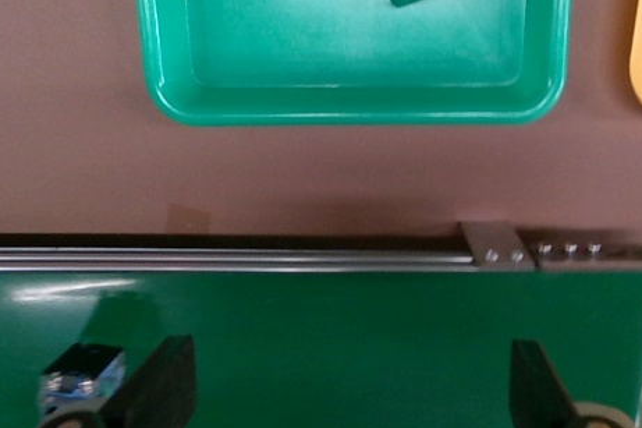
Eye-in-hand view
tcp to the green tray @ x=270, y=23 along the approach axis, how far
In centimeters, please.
18.8 centimeters in the pointing direction.
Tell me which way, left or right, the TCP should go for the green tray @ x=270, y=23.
Pretty sure it's left.
